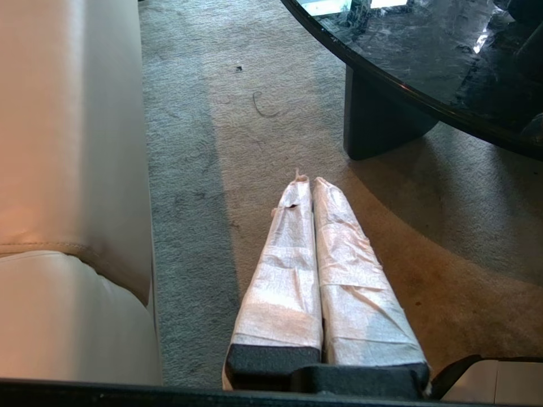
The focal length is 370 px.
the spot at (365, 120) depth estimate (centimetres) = 74.8
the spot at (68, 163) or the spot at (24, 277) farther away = spot at (68, 163)
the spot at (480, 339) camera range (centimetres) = 68.2
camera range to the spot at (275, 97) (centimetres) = 98.0
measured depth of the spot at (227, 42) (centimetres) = 109.4
